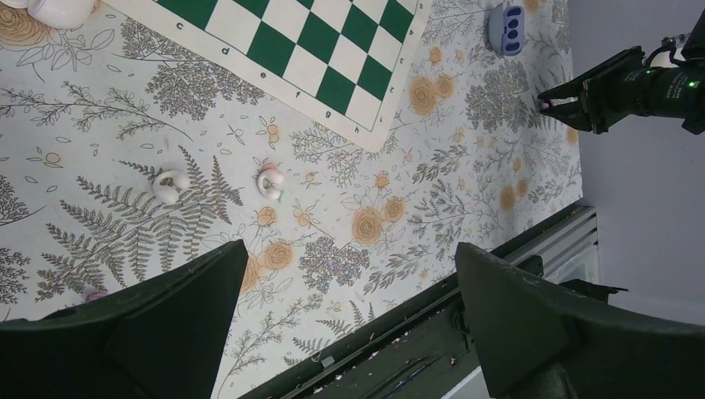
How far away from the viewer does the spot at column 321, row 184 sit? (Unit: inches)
About 14.3 in
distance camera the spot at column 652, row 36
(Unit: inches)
About 21.5 in
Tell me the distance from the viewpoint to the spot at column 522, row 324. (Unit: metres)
About 0.090 m
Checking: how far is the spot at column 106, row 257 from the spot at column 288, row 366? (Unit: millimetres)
About 194 mm
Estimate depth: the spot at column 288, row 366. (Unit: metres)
About 0.354 m
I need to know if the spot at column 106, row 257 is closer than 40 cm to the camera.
Yes
